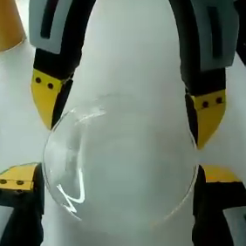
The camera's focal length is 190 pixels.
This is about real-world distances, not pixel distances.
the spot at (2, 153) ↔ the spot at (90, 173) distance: 91 mm
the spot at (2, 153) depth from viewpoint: 148 mm
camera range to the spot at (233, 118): 169 mm
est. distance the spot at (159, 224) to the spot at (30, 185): 93 mm
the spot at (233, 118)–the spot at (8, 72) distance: 277 mm
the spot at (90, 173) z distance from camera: 131 mm
